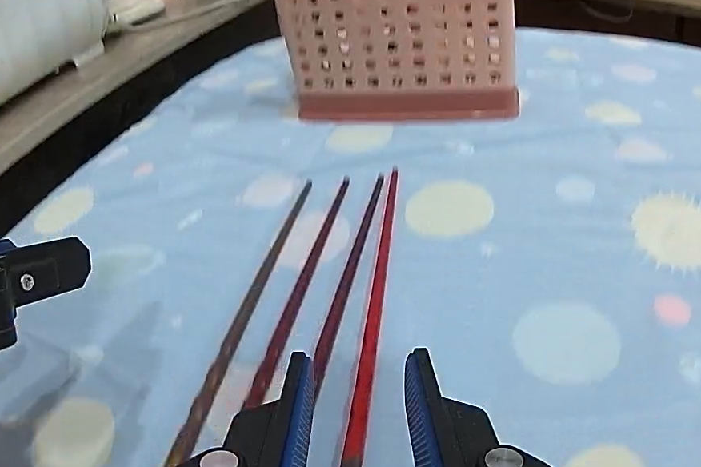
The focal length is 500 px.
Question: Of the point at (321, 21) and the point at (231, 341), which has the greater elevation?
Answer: the point at (321, 21)

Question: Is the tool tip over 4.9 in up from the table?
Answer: no

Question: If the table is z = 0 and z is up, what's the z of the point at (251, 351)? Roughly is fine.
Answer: 0 in

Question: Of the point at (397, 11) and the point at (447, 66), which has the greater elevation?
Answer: the point at (397, 11)

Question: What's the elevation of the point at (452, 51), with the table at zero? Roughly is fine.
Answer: 2 in

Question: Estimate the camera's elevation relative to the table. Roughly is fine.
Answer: 7 in

